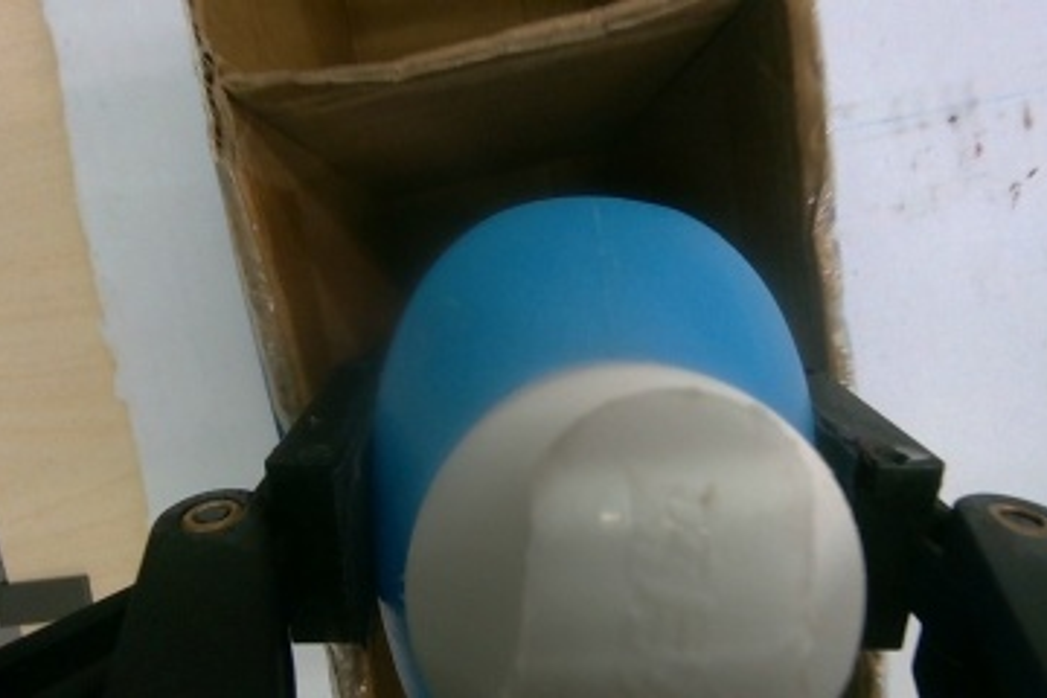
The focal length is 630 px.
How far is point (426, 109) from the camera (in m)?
0.125
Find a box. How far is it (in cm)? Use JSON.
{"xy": [411, 111], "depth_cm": 12.5}
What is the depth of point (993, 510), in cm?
6.8
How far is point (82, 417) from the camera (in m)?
0.278
